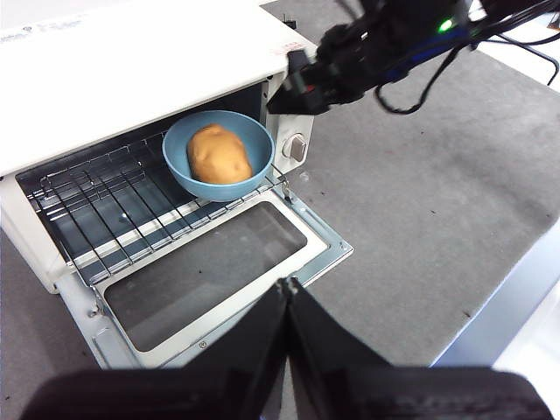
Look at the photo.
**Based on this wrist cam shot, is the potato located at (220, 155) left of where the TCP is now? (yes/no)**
yes

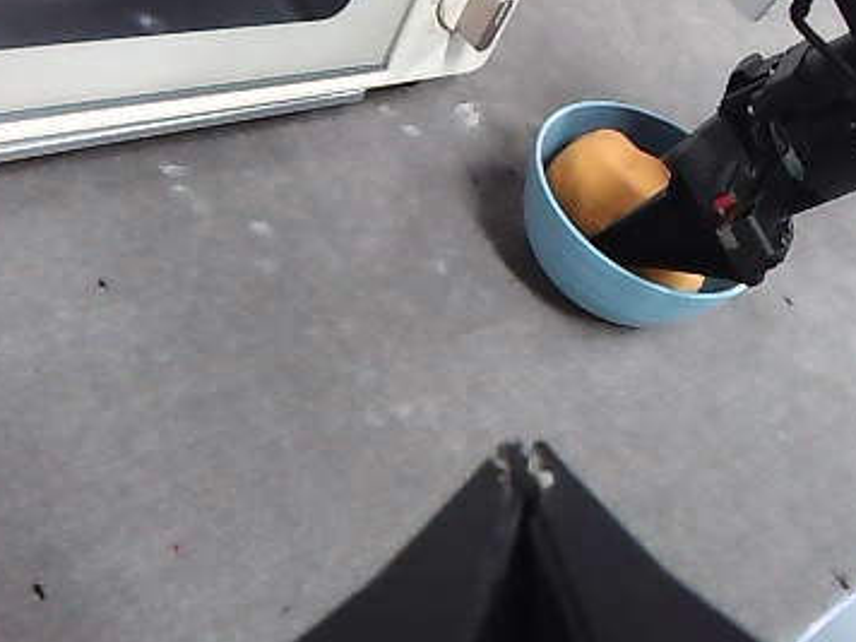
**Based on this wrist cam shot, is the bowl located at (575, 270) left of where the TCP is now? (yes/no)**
no

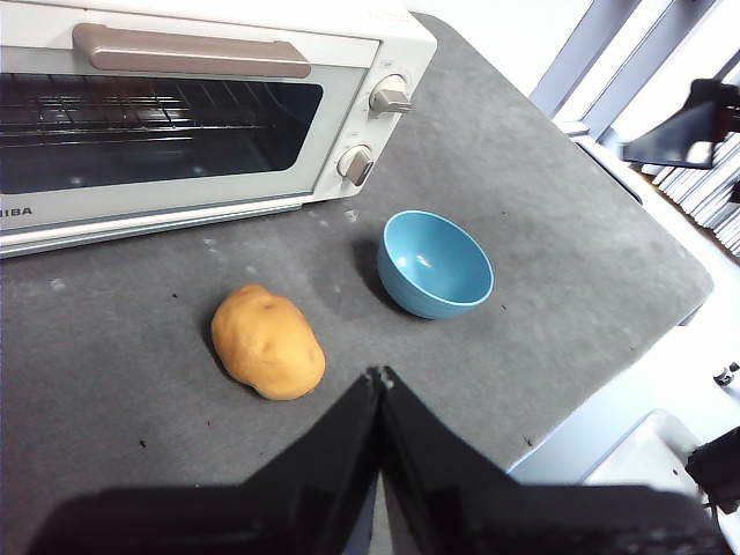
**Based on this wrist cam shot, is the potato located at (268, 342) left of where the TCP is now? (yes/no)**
yes

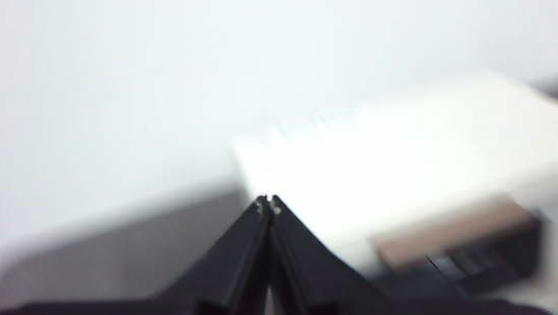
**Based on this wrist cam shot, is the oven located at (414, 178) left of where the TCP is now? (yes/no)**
no

